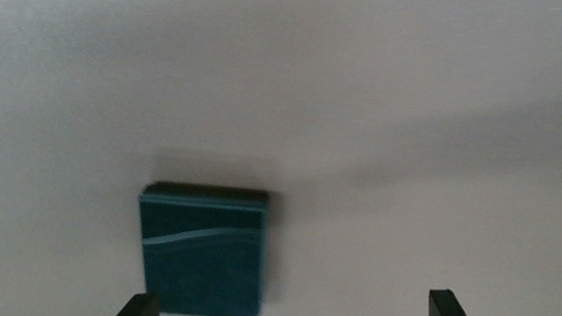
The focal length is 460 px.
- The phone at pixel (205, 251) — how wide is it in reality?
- roughly 7.0 cm
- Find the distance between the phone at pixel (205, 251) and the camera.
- Estimated at 26.0 cm.
